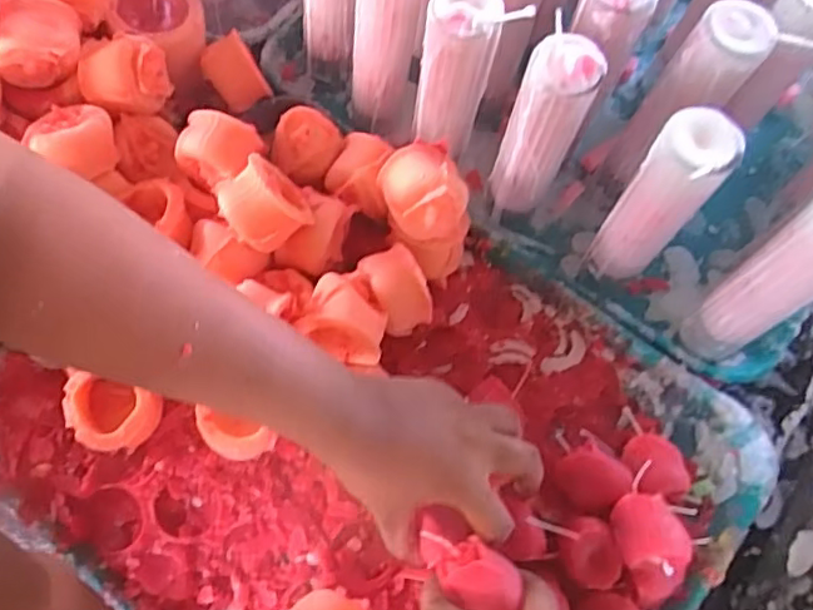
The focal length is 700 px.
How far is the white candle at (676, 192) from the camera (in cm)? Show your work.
Edges: (726, 115), (595, 270)
Actual size: about 12.7 cm
Apparent size = sqrt((726 - 595)^2 + (270 - 115)^2) = 203 px
Distance = focal length * actual size / apparent size = 700 * 12.7 / 203 = 43.8 cm
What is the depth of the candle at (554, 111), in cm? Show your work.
Edges: (583, 36), (496, 211)
Actual size: about 12.7 cm
Apparent size = sqrt((583 - 496)^2 + (211 - 36)^2) = 195 px
Distance = focal length * actual size / apparent size = 700 * 12.7 / 195 = 45.6 cm
